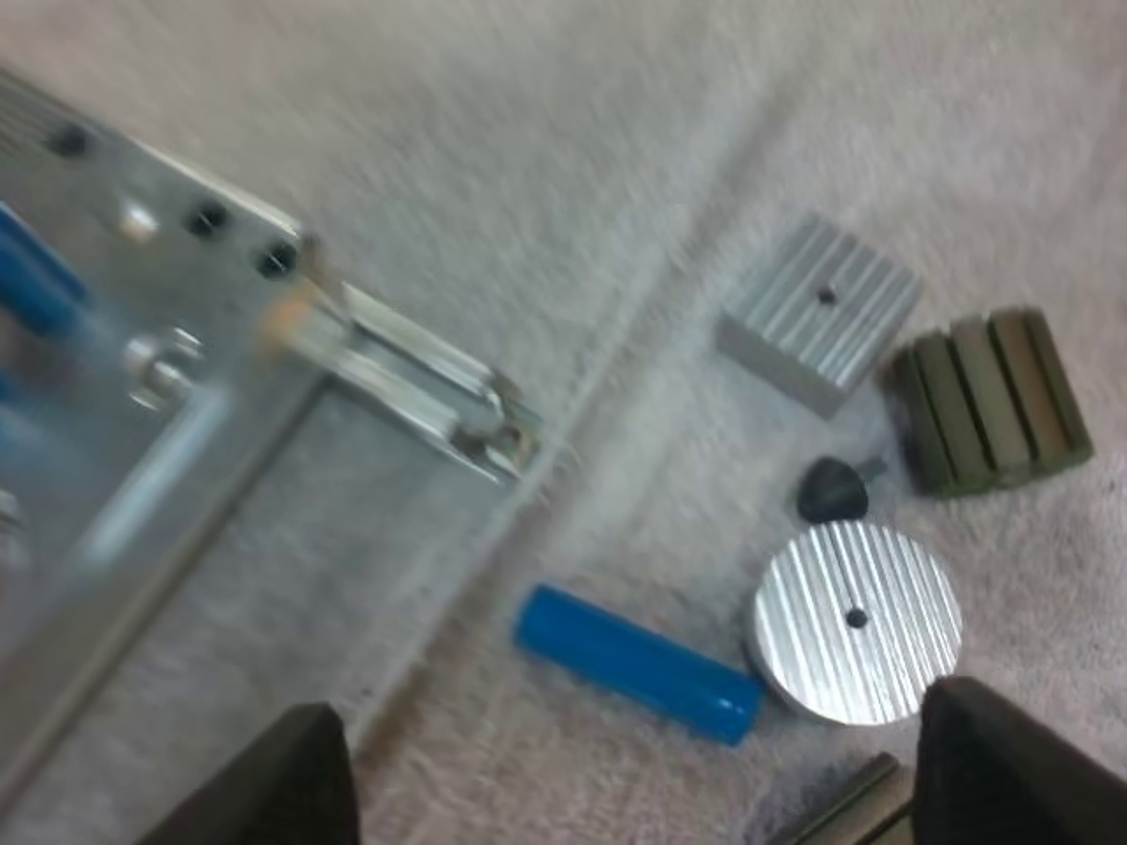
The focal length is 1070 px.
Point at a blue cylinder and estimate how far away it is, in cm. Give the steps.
Pixel: (638, 664)
Endpoints: (519, 612), (753, 717)
Apparent size = sqrt((753 - 519)^2 + (717 - 612)^2) = 256 px
Actual size ≈ 6.3 cm
Depth = focal length * actual size / apparent size = 1070 * 6.3 / 256 = 26.3 cm
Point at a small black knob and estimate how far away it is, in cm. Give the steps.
Pixel: (835, 490)
Endpoints: (798, 490), (865, 490)
Apparent size = 865 - 798 = 67 px
Actual size ≈ 1.7 cm
Depth = focal length * actual size / apparent size = 1070 * 1.7 / 67 = 27.1 cm
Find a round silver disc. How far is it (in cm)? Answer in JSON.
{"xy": [856, 620], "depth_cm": 25.3}
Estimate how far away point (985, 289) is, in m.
0.306
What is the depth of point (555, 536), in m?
0.288
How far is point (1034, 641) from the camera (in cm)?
27.4
